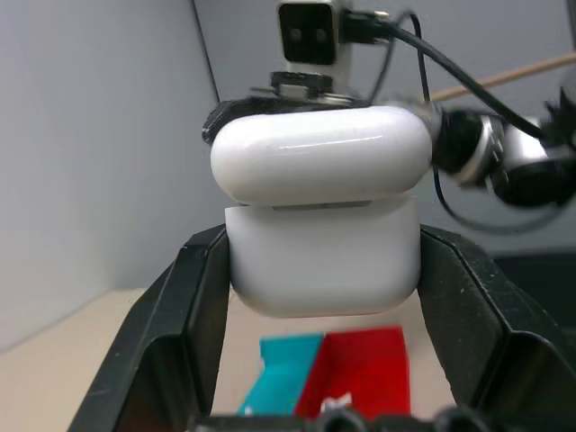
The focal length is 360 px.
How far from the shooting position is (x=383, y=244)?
0.087m

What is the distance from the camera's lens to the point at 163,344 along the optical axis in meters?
0.060

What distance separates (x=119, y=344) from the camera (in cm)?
6.0

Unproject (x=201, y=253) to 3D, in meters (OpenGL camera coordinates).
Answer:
(-0.020, -0.008, -0.080)

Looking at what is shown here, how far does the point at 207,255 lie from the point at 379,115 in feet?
0.161

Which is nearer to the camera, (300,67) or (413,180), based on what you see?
(413,180)

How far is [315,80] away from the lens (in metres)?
0.222

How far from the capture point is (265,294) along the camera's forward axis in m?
0.091

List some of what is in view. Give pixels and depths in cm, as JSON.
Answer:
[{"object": "case", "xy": [324, 262], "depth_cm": 8.9}]

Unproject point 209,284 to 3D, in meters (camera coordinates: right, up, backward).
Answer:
(-0.017, -0.014, -0.075)

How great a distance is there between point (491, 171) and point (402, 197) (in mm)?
290

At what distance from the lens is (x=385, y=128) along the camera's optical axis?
76 millimetres

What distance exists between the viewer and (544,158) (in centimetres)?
29.6

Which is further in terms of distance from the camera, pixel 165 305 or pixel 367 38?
pixel 367 38

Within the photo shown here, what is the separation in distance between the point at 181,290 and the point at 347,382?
297mm

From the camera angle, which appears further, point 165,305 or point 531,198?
point 531,198

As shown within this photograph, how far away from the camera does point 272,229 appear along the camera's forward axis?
3.51 inches
